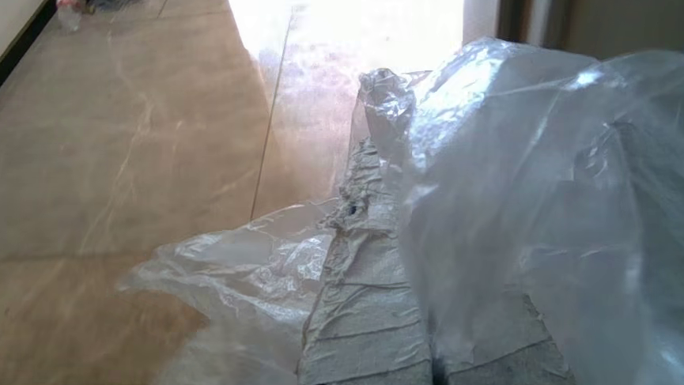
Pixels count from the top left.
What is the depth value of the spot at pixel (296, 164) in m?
1.06 metres.

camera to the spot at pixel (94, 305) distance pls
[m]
0.91 metres.

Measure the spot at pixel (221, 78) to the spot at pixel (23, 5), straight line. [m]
0.72 metres.

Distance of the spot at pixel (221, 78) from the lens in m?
1.28 metres.

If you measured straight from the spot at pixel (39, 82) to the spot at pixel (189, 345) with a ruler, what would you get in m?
0.95 metres.

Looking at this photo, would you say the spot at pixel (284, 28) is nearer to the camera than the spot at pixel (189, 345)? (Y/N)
N.

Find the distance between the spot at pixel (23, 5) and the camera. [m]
1.50 metres.

